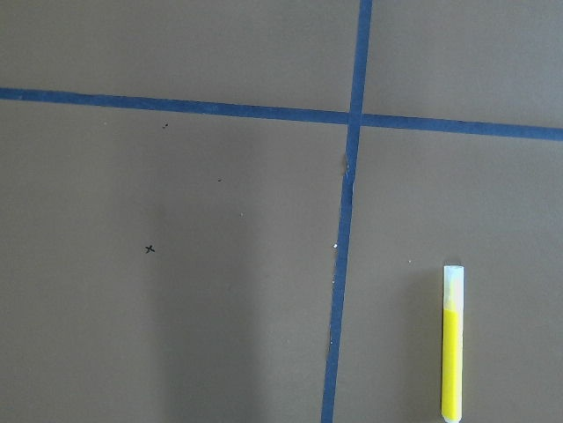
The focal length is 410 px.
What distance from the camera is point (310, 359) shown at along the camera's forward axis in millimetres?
352

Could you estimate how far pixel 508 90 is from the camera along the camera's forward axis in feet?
1.094

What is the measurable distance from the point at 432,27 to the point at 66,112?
316 millimetres

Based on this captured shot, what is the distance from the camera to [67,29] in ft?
1.133

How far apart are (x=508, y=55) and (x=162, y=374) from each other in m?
0.399

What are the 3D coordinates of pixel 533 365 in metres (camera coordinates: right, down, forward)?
(0.213, 0.132, 0.344)

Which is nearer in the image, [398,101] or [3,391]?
[398,101]

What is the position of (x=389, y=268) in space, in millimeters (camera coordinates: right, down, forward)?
(90, 49, 345)

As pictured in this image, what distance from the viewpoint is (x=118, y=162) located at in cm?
35.0

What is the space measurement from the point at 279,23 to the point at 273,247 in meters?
0.187

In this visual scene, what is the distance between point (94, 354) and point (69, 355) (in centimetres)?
2.3

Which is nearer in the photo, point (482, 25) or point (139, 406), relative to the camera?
point (482, 25)

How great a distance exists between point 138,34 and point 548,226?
37.9 centimetres

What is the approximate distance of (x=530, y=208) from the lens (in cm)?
33.8

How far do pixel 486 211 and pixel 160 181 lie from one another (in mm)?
276

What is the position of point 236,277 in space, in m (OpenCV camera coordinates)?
(-0.040, 0.058, 0.351)

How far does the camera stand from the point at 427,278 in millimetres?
344

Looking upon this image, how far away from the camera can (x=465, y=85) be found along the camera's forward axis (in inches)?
13.17

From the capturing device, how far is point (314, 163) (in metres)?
0.343

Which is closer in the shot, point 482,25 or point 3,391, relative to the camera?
point 482,25

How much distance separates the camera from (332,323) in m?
0.349
